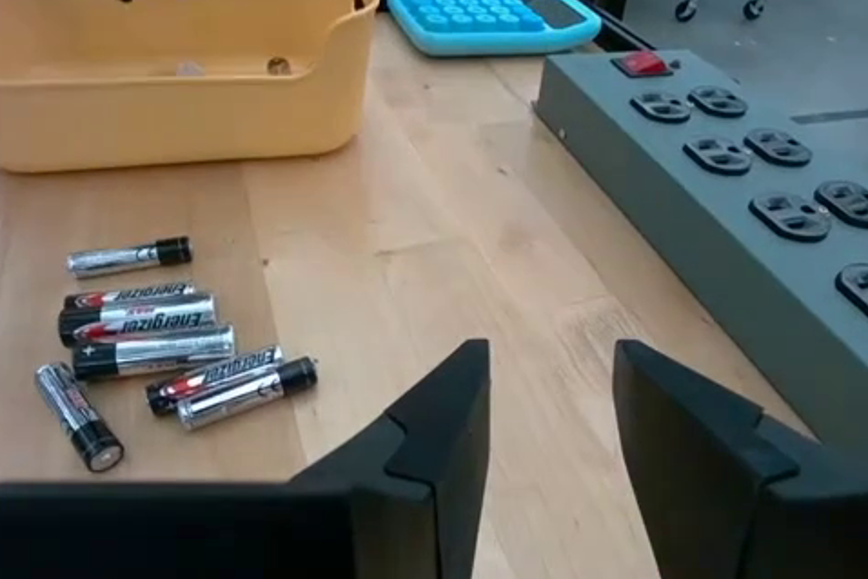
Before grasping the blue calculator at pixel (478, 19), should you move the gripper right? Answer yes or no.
No.
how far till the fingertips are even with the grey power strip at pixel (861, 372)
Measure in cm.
7.0 cm in the pointing direction.
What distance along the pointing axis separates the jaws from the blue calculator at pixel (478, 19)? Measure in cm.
Roughly 36.8 cm.
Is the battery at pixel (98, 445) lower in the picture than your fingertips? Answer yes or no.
Yes.
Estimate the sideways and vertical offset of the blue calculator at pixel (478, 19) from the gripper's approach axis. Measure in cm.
It's 2.6 cm left and 6.9 cm up in the gripper's frame.
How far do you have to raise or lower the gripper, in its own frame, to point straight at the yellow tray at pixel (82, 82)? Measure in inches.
In the gripper's frame, the vertical correction needed to align with the yellow tray at pixel (82, 82) is 1.5 in up.
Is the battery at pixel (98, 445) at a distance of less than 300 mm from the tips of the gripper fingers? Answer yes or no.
Yes.
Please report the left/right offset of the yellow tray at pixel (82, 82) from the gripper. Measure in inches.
That's 7.3 in left.
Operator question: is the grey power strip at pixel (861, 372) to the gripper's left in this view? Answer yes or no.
No.
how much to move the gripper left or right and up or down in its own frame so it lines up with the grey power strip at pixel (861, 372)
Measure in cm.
Move 10.7 cm right and 4.6 cm down.
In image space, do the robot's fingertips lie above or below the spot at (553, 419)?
In the photo, the robot's fingertips are above the spot at (553, 419).
